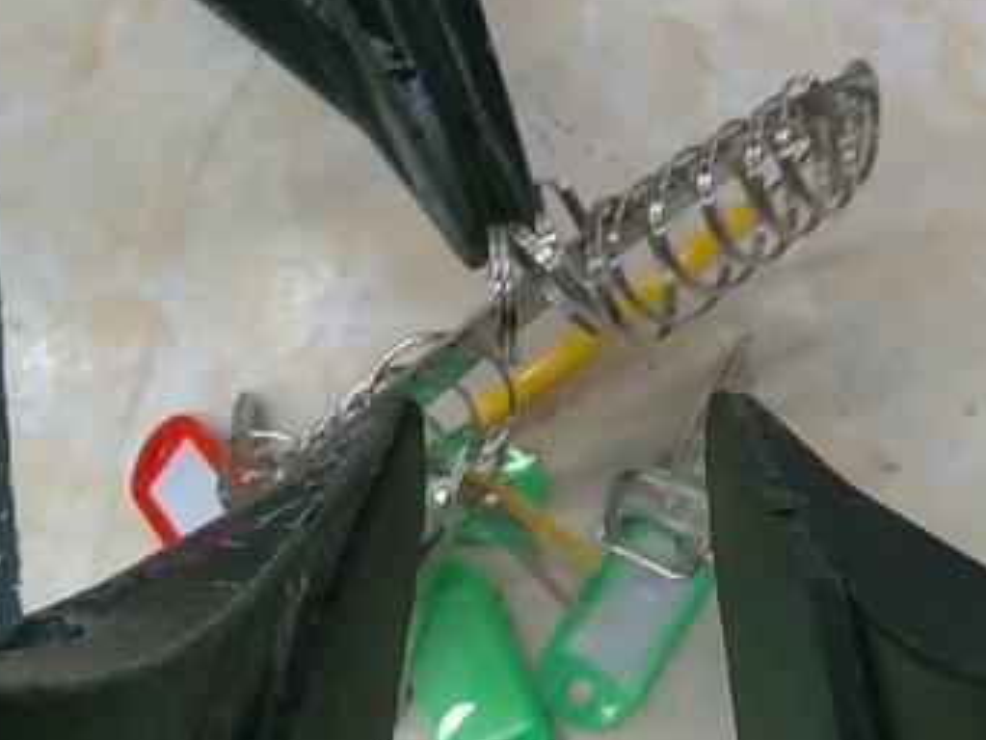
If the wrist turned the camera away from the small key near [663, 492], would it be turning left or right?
left
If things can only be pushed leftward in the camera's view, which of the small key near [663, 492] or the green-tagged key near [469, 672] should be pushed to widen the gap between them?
the green-tagged key
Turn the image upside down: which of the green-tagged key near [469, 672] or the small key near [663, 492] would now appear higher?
the green-tagged key
